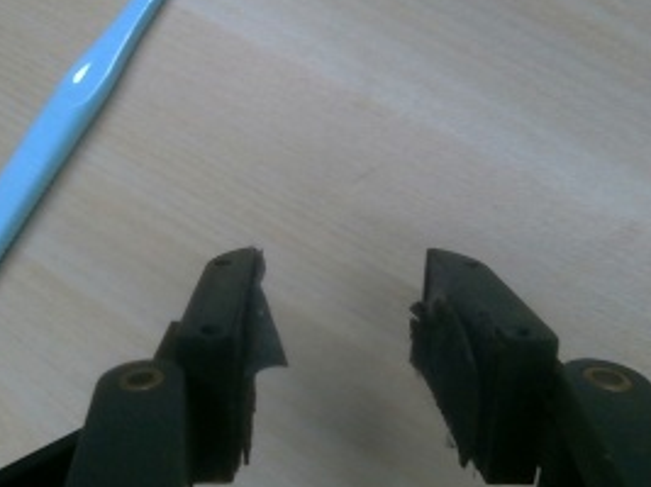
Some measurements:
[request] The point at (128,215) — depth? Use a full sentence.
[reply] The range from the camera to the point at (128,215) is 14.6 cm.
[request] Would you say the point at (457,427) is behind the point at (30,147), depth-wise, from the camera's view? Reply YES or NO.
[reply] NO.
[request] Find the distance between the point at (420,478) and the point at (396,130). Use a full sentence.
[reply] The vector from the point at (420,478) to the point at (396,130) has a length of 8.9 cm.
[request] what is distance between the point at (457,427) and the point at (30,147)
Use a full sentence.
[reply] A straight line from the point at (457,427) to the point at (30,147) would be 13.5 cm long.
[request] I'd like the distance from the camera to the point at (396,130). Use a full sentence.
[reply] The depth of the point at (396,130) is 13.8 cm.
